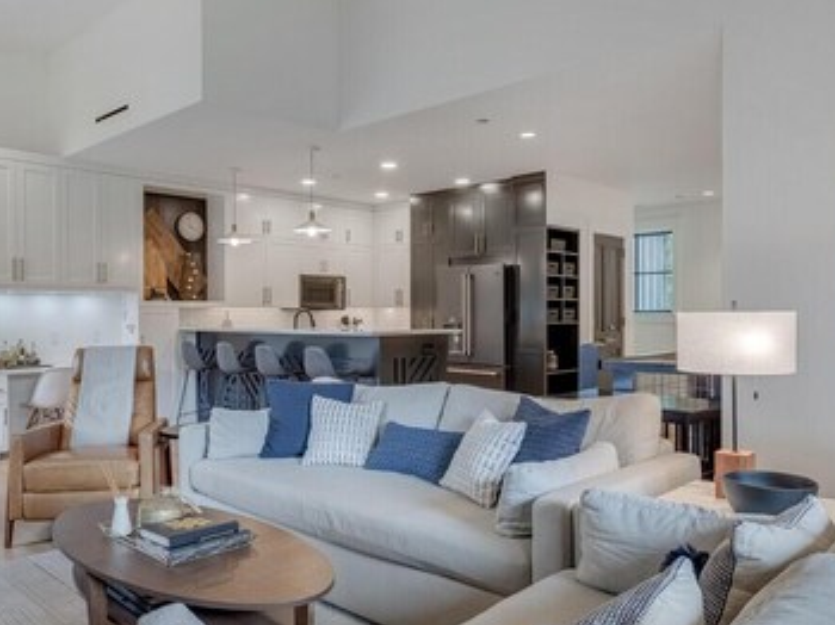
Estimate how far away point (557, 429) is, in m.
3.057
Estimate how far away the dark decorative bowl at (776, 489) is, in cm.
247.7
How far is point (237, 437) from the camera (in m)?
4.020
